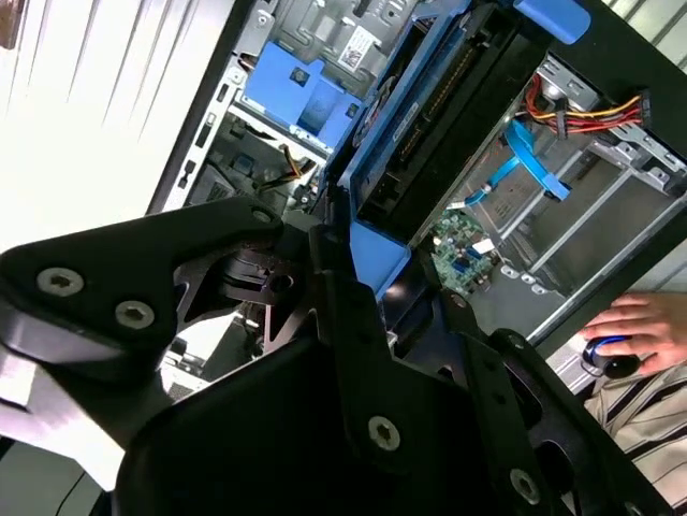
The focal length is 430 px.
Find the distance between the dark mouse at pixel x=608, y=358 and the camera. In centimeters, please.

Roughly 55.3 cm

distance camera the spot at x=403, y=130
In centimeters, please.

Roughly 13.4 cm

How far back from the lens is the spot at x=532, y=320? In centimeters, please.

Roughly 39.5 cm

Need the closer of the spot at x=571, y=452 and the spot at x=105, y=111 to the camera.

The spot at x=571, y=452

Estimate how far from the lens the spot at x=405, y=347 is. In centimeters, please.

Roughly 12.5 cm

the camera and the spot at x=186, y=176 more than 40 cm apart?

No

